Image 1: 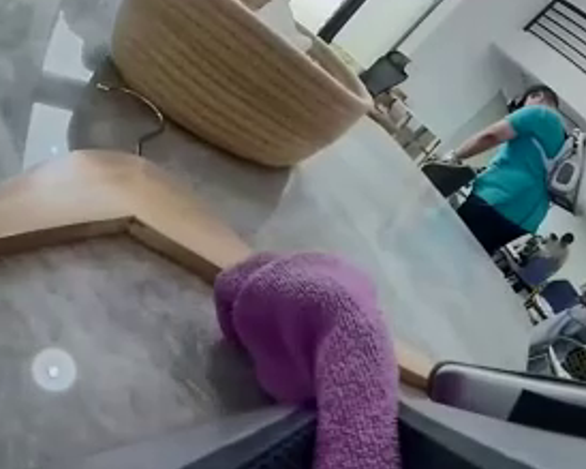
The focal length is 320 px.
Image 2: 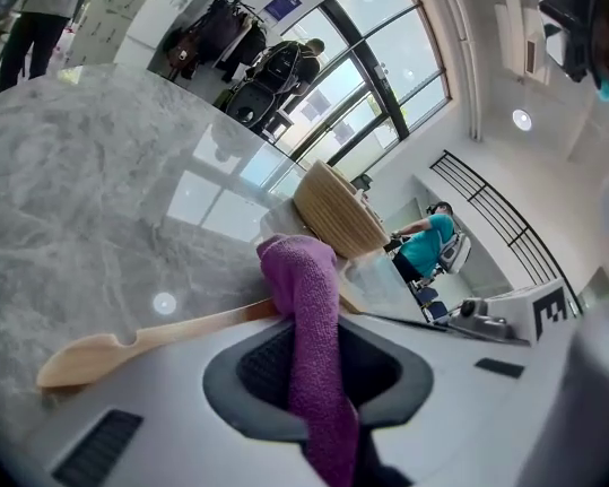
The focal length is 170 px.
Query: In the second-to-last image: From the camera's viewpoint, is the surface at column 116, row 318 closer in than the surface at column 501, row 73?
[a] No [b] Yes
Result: [b]
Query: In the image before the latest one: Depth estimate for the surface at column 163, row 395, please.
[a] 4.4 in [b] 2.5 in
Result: [a]
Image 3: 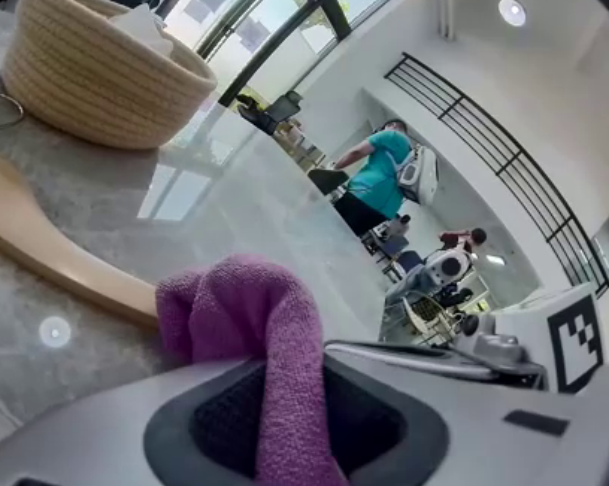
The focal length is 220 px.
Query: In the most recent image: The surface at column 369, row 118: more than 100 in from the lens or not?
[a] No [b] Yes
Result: [b]
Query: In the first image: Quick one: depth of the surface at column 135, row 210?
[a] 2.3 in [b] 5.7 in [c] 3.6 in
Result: [b]
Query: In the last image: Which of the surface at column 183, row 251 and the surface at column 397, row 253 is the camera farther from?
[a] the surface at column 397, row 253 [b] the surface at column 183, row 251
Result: [a]
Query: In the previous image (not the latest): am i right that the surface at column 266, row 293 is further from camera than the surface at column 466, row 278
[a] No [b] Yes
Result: [a]
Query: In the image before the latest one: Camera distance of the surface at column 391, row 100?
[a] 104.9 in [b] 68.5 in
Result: [a]
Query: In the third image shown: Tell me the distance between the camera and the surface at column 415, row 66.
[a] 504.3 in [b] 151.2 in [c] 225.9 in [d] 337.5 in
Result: [b]
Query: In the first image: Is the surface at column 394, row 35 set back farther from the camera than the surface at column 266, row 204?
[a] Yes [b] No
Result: [a]
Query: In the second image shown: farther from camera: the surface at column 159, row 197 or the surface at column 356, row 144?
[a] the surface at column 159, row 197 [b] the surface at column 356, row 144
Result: [b]
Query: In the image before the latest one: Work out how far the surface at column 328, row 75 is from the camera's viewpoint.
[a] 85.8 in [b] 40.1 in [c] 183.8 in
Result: [a]
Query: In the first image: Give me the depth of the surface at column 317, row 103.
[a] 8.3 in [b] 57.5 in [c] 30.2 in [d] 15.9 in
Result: [a]
